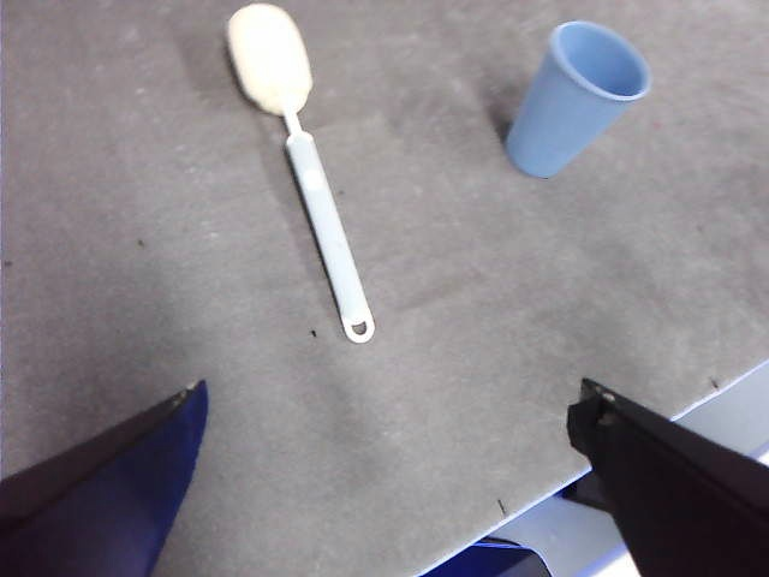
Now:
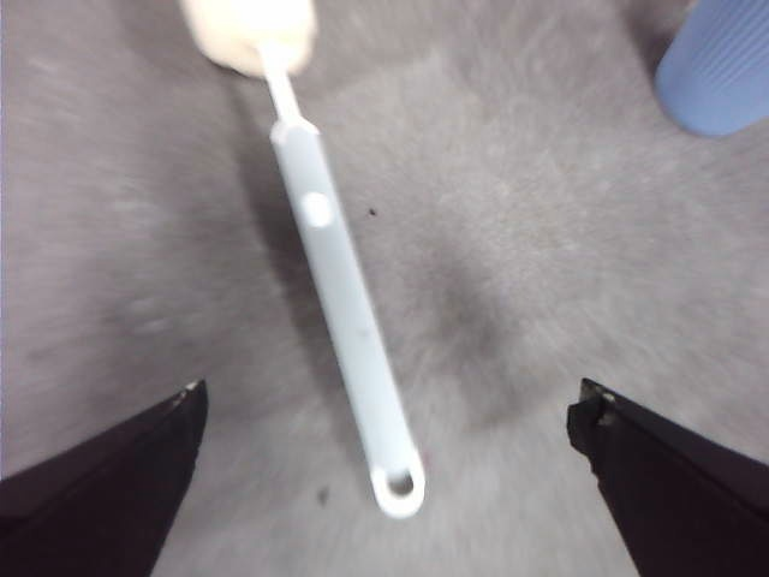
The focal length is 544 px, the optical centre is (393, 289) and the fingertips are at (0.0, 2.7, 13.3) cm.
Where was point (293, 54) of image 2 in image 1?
[299, 100]
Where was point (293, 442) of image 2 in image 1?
[297, 303]
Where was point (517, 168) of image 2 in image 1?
[426, 180]
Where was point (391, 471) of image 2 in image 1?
[354, 322]
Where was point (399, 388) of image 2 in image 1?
[359, 279]
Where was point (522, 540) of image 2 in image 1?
[428, 365]
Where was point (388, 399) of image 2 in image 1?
[354, 283]
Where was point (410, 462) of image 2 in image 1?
[365, 318]
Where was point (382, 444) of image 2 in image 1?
[349, 306]
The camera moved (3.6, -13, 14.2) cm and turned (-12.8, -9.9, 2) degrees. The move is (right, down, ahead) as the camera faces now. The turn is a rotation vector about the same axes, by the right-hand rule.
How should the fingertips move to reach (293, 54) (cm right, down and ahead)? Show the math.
Match in image 1: (299, 100)
Lens distortion: small
Without the rotation = (299, 100) rotated by (12.8, 9.9, -2) degrees = (380, -44)
Shift in y = -44 - 54 = -98 px
Pixels from centre = -44 - 289 = -333 px
Depth = (focal length * move down - pixels from centre * move ahead) / shift = (544 * (-13) - (-333) * 14.2) / (-98) = (-7072 - (-4728.6)) / (-98) = -2343.4 / (-98) = 23.9 cm
Right of the camera = (x - centre x) * depth / focal length = (293 - 393) * 23.9 / 544 = -4.4 cm
Down from the camera = (y - centre y) * depth / focal length = (54 - 289) * 23.9 / 544 = -10.3 cm
From the fingertips = (right, down, depth) - fingertips = (-4.4, -10.3, 23.9) - (0.0, 2.7, 13.3) = (-4.4, -13.0, 10.6) cm
Between the fingers? no
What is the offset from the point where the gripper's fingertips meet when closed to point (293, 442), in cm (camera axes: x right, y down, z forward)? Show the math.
Match in image 1: (297, 303)
Lens distortion: small
Without the rotation = (297, 303) rotated by (12.8, 9.9, -2) degrees = (390, 182)
Shift in y = 182 - 442 = -260 px
Pixels from centre = 182 - 289 = -107 px
Depth = (focal length * move down - pixels from centre * move ahead) / shift = (544 * (-13) - (-107) * 14.2) / (-260) = (-7072 - (-1519.4)) / (-260) = -5552.6 / (-260) = 21.4 cm
Right of the camera = (x - centre x) * depth / focal length = (293 - 393) * 21.4 / 544 = -3.9 cm
Down from the camera = (y - centre y) * depth / focal length = (442 - 289) * 21.4 / 544 = 6.0 cm
From the fingertips = (right, down, depth) - fingertips = (-3.9, 6.0, 21.4) - (0.0, 2.7, 13.3) = (-3.9, 3.3, 8.1) cm
Between the fingers? no
